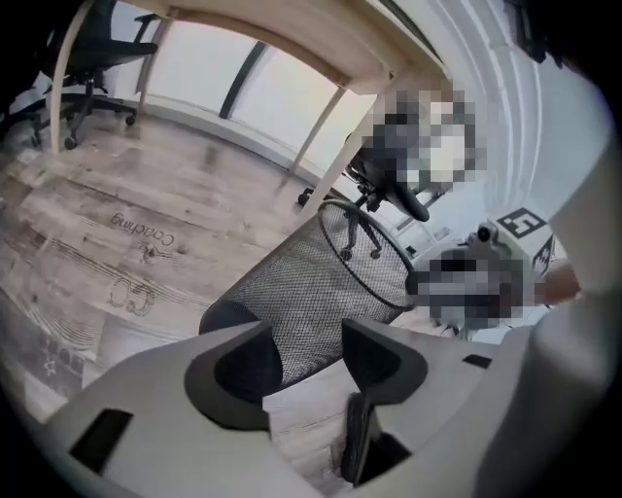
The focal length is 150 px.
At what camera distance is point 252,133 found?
906 millimetres

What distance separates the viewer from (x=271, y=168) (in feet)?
2.894

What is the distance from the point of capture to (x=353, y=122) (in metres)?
1.007

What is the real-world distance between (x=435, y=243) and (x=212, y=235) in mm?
1525

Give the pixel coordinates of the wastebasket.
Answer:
[312,283]

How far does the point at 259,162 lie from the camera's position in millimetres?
834

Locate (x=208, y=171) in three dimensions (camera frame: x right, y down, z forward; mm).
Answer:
(-428, -335, 519)

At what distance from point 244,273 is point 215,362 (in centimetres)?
36.6

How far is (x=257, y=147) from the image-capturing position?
863mm

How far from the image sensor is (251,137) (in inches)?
33.00

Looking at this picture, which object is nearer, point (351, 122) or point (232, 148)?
point (232, 148)

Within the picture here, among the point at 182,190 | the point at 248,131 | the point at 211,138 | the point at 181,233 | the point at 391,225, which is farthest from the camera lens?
the point at 391,225

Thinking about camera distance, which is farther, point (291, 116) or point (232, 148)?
point (291, 116)

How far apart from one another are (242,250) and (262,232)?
117 mm

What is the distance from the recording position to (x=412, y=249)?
6.881ft

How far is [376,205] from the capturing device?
76.1 centimetres

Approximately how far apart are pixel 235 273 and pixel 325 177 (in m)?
0.404

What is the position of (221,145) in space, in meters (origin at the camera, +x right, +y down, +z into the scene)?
(-0.527, -0.633, 0.706)
